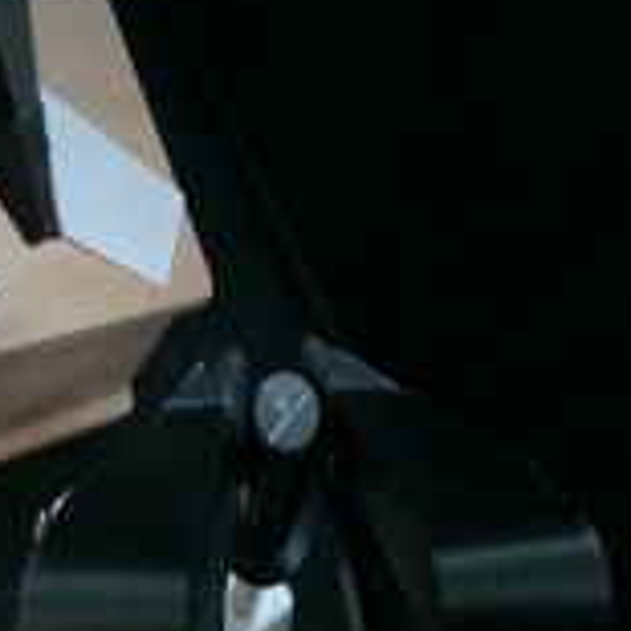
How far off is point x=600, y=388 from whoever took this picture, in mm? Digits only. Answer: 369
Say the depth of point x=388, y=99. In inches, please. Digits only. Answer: 16.3
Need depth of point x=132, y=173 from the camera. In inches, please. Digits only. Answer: 11.7
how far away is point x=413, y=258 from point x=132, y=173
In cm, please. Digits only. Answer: 19.9
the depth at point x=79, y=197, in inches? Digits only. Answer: 10.7
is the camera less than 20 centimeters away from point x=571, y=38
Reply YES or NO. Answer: NO
